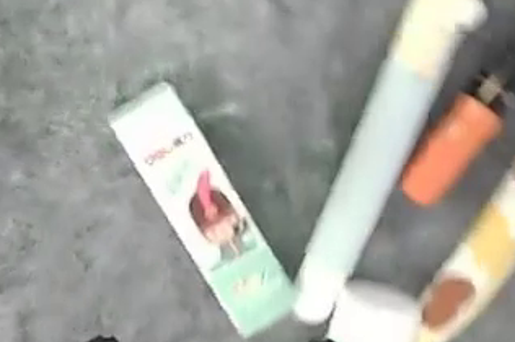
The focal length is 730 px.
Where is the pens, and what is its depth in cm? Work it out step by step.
Location: (432, 33)
Opposite edges: (379, 69), (437, 92)
Apparent span = √((437 − 379)² + (92 − 69)²) = 62 px
Physical span ≈ 1.5 cm
Distance from the camera = focal length × physical span ÷ apparent span = 730 × 1.5 ÷ 62 = 17.7 cm
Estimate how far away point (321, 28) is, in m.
0.176
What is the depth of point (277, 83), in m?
0.179
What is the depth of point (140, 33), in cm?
17.4
